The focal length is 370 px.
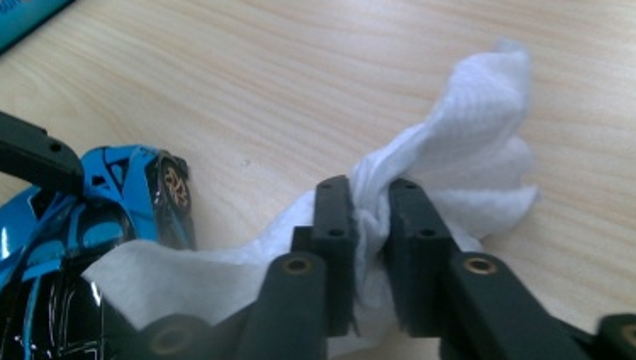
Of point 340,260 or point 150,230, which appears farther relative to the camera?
point 150,230

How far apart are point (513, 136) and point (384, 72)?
74 mm

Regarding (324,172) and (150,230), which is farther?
(324,172)

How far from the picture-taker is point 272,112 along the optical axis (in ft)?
0.565

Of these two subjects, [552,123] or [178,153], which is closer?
[552,123]

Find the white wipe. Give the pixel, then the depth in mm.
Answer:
(450, 151), 108 mm

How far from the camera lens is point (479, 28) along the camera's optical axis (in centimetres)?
17.5

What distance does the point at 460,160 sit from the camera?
4.30 inches

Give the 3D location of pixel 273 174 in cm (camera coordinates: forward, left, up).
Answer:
(15.4, 1.8, 0.2)

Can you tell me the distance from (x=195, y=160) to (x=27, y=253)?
0.221 feet

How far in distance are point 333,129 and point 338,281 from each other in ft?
0.327

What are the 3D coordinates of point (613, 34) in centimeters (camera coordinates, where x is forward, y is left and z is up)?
(15.8, -13.1, 6.5)

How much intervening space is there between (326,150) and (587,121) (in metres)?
0.103

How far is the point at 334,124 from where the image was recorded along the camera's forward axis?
162 mm

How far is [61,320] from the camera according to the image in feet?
0.329

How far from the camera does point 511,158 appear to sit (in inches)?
4.33

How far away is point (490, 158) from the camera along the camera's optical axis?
0.359ft

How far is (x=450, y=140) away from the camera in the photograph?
0.107 meters
